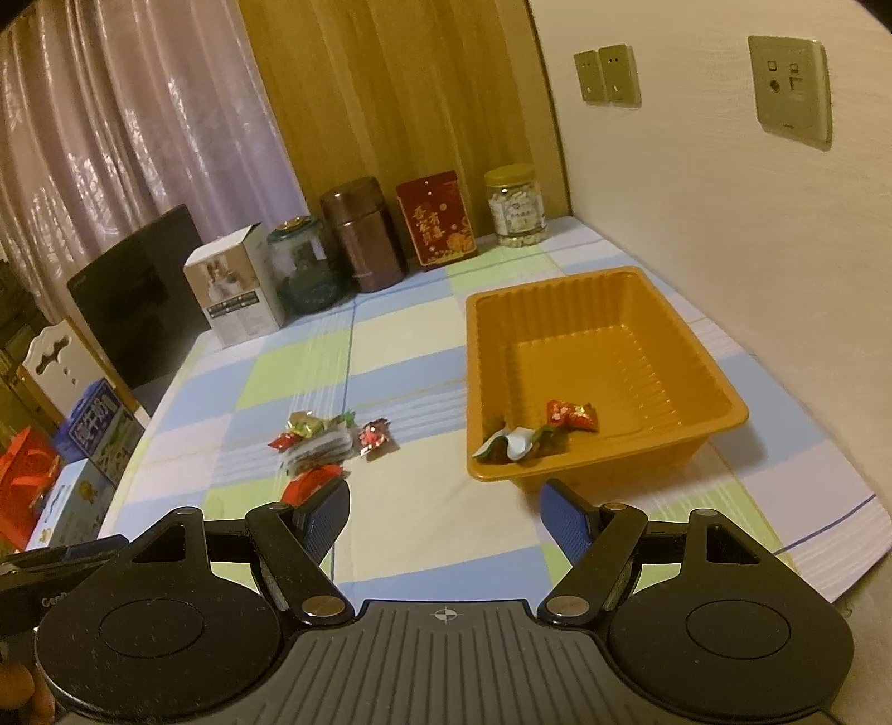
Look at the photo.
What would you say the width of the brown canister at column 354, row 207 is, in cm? 9.3
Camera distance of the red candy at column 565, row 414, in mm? 359
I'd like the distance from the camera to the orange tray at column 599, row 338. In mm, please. 458
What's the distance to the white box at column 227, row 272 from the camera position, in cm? 63.0
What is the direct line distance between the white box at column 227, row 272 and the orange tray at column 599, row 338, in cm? 59.2
